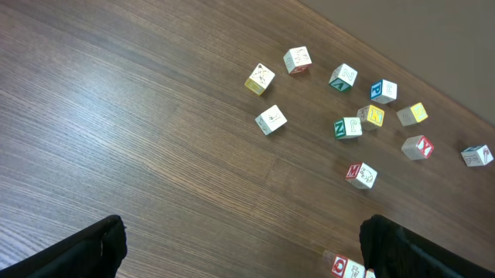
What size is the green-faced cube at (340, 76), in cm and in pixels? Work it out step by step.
Actual size ≈ 3.6 cm
Edge pixels: (333, 72), (353, 83)
Size in the image = √((353 − 333)² + (83 − 72)²) = 23 px
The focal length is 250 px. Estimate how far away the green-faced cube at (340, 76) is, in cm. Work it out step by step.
Distance = focal length × actual size / size in the image = 250 × 3.6 / 23 = 39.1 cm
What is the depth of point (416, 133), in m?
0.46
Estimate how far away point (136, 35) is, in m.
0.36
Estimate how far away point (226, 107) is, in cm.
37.6
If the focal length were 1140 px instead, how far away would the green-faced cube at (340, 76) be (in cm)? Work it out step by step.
Distance = focal length × actual size / size in the image = 1140 × 3.6 / 23 = 178.4 cm
